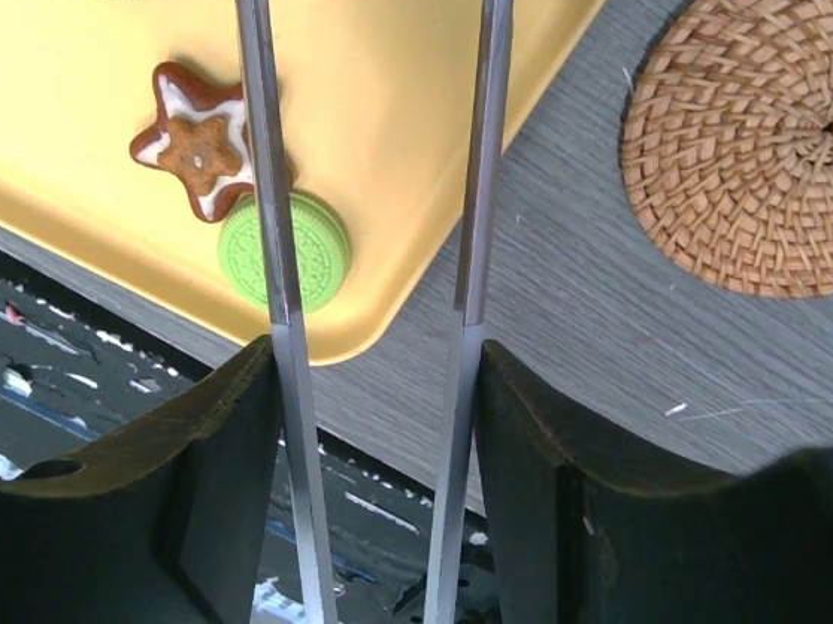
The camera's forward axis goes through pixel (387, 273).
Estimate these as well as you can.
Operator: Find the displacement vector from the gripper fingertips to the green round cookie, in centimetres, with components along the camera axes, x right, y down, z forward.
Robot: (-1.8, -2.5, 6.2)
